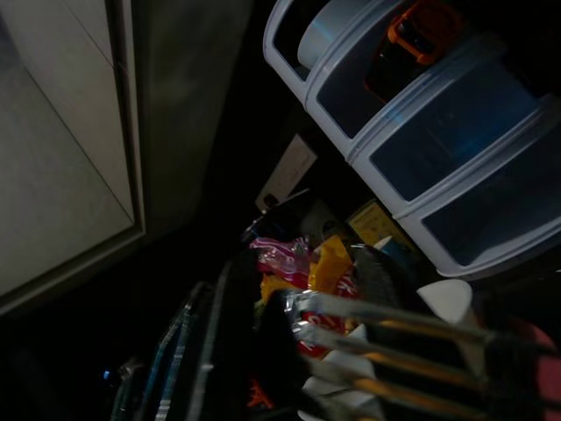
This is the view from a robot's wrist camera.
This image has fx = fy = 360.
1. I need the actual distance from pixel column 316, row 338 to pixel column 475, row 186, not the on-screen one. I need it in cm. Return JSON.
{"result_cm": 38.6}
2. Check: pixel column 450, row 242 nearer than 90 centimeters to camera? Return JSON.
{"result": true}
3. camera to pixel column 425, row 231 distance pls
I need it in cm. Return JSON.
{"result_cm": 43.5}
4. pixel column 300, row 90 further than 120 centimeters from cam
Return JSON.
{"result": false}
5. Say the depth of pixel column 316, row 338. I need it in cm. Return JSON.
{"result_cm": 7.6}
